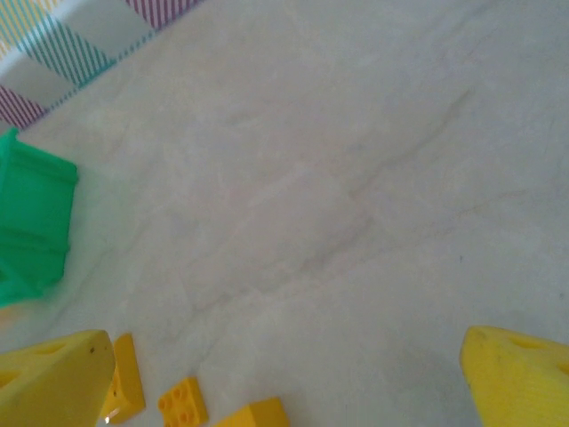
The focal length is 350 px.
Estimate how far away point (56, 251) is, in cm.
38.3
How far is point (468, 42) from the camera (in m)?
0.22
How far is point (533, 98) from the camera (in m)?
0.19
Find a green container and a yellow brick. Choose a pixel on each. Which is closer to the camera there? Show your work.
Green container: at (38, 181), depth ≈ 38.9 cm
Yellow brick: at (180, 405), depth ≈ 24.2 cm
Comparison: 24.2 < 38.9
Answer: yellow brick
